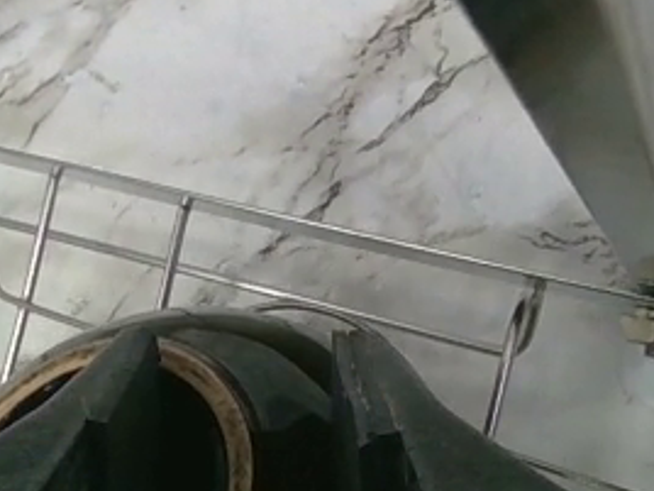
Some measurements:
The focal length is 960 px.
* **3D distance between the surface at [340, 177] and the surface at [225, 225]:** 37 millimeters.
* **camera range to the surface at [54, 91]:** 306 millimeters.
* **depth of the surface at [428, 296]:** 253 millimeters.
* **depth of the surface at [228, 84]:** 283 millimeters.
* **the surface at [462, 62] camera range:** 259 millimeters.
